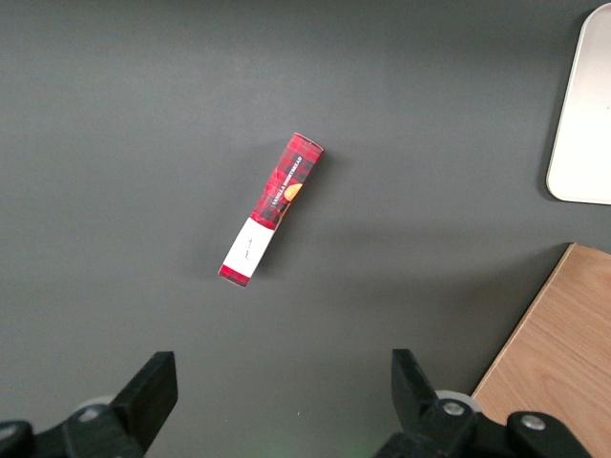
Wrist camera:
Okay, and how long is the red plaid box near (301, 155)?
roughly 21.6 cm
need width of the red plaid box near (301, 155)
roughly 3.7 cm
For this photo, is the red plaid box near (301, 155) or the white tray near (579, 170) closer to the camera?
the red plaid box
